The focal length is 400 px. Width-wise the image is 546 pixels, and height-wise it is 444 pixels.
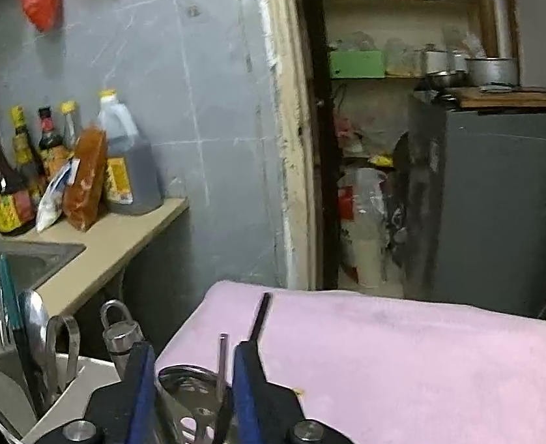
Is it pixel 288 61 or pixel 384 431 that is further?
pixel 288 61

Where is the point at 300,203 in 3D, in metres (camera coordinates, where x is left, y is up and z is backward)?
(-0.053, 0.037, -0.783)

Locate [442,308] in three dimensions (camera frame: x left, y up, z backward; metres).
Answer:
(-0.198, -0.092, -0.424)

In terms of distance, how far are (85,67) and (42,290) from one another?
49.5cm

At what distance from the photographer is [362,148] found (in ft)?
6.34

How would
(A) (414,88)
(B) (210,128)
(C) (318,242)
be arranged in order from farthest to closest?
(A) (414,88)
(C) (318,242)
(B) (210,128)

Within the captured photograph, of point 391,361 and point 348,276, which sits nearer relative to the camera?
point 391,361

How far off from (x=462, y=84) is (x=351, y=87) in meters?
0.75

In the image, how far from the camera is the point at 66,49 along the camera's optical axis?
72.7 cm

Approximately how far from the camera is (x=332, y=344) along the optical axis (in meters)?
0.39

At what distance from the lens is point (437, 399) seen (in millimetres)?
318

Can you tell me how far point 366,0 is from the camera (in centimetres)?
168.0

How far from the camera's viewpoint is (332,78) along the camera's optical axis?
1.76 meters

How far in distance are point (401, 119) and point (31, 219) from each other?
1698mm

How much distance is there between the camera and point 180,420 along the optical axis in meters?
0.18

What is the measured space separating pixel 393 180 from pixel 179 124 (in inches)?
45.73

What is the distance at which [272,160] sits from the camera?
2.464 ft

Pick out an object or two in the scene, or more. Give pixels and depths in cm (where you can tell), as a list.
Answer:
- dark chopstick (254, 335)
- slotted ladle (186, 387): 16.9 cm
- pink cloth (414, 400): 31.9 cm
